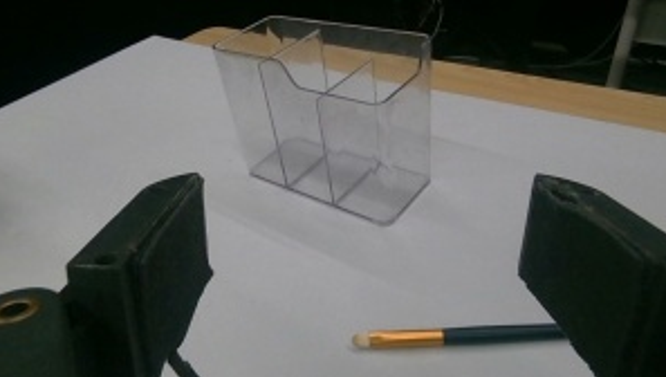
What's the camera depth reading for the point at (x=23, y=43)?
37.5 inches

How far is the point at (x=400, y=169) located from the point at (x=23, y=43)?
38.1 inches

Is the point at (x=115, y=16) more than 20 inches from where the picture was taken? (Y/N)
Y

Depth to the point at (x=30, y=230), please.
13.8 inches

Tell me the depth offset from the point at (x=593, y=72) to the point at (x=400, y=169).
-59.6 inches

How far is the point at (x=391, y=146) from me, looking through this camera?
10.7 inches

